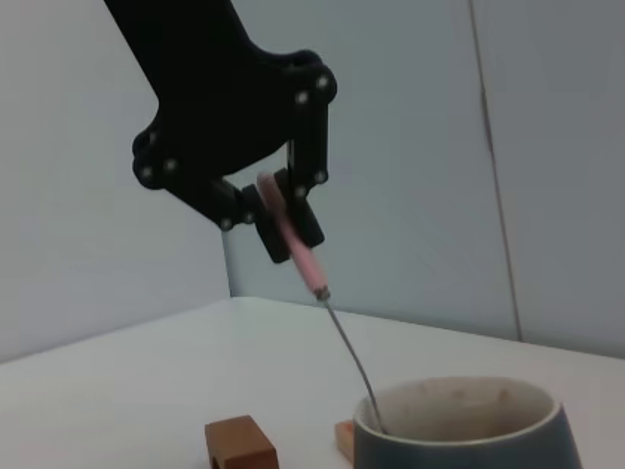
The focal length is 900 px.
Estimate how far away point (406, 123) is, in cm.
78.9
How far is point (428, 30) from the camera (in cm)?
75.1
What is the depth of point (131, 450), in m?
0.600
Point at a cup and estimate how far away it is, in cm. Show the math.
Position in the image: (471, 448)
Opposite edges: (355, 448), (575, 448)
Size in pixels = 575 - 355 = 220 px
Physical size: about 8.1 cm
Depth = focal length * physical size / size in pixels = 900 * 8.1 / 220 = 33.1 cm
